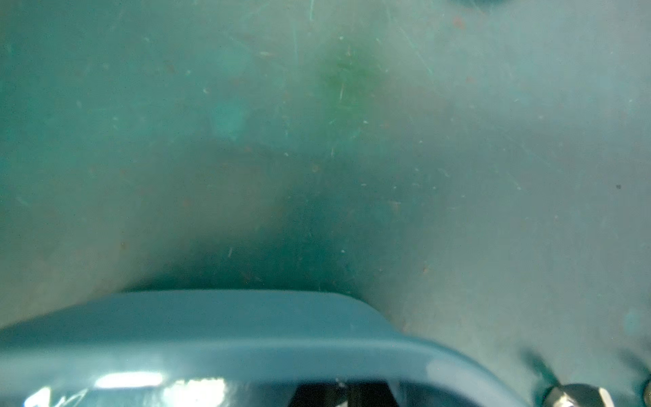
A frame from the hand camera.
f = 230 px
the spot at pixel (468, 52) depth value	13.1 cm.
depth of the spot at pixel (297, 135)	11.1 cm.
lens-to-spot at pixel (170, 204) distance	9.8 cm.
